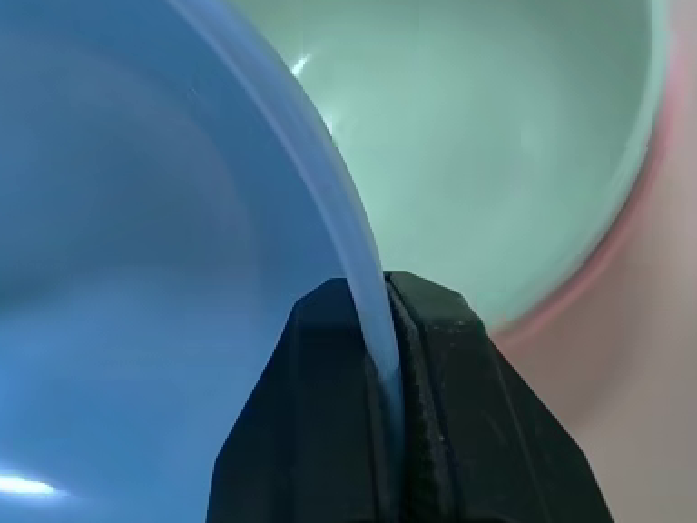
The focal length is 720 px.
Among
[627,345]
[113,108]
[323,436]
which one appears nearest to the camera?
[323,436]

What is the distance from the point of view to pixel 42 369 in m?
0.14

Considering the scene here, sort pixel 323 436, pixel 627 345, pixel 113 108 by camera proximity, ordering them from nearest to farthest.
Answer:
1. pixel 323 436
2. pixel 113 108
3. pixel 627 345

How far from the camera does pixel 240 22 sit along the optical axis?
2.51 inches

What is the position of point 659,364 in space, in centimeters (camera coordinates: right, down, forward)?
(7.9, 2.6, 18.6)

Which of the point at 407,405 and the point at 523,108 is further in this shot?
the point at 523,108

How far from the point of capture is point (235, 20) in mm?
63

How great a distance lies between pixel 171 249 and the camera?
12.0cm

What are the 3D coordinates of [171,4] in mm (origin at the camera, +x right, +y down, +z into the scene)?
(-16, -23, 61)

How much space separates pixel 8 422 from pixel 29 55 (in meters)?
0.07

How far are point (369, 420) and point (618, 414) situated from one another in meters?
0.14

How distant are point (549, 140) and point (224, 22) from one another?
0.504 ft

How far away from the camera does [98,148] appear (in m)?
0.12

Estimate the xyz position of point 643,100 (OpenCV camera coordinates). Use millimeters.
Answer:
(72, -39, 178)

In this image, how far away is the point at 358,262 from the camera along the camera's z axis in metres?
0.07

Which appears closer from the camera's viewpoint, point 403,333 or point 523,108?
point 403,333

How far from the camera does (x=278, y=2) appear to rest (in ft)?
0.73

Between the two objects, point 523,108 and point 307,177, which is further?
point 523,108

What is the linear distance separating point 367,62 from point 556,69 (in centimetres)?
6.1

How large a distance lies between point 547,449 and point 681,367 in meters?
0.14

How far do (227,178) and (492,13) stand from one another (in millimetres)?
128

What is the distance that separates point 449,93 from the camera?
0.22 metres

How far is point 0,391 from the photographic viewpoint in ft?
0.47
